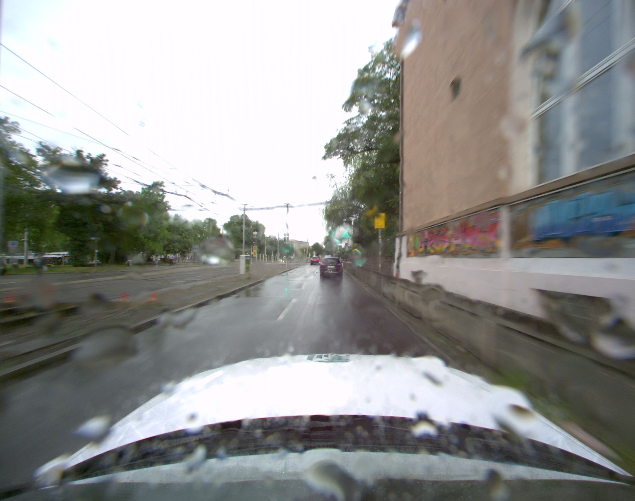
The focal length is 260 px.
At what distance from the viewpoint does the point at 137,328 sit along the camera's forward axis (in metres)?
5.72

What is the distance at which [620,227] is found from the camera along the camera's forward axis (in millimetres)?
3655

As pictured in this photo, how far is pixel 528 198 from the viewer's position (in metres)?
5.37

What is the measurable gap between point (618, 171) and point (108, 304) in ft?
39.6

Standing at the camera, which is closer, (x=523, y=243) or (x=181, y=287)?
(x=523, y=243)

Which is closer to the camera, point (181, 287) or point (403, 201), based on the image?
point (181, 287)

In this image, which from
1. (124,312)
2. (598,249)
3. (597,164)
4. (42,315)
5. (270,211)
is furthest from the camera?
(270,211)

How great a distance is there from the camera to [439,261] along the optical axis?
9.39 metres

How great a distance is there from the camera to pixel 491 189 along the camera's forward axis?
6592 mm

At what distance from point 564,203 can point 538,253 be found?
1.05m

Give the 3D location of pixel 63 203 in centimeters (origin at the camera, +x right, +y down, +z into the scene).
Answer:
(-2746, -499, 2954)

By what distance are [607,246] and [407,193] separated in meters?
10.4

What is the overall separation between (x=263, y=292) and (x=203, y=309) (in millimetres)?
4048

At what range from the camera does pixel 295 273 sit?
24.4 m

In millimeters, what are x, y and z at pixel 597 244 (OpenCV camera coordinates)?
(4337, -97, 3952)

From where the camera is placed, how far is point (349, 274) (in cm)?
2087

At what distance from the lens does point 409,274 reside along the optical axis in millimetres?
12594

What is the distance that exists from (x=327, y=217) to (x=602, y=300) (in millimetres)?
28747

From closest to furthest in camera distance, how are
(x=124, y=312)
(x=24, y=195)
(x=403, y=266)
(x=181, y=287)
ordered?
(x=124, y=312) < (x=181, y=287) < (x=403, y=266) < (x=24, y=195)

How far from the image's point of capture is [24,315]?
25.1ft

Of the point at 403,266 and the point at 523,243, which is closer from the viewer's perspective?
the point at 523,243

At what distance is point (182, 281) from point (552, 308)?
15902mm

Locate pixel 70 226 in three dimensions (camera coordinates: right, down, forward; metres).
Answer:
(-26.81, -2.60, 29.57)
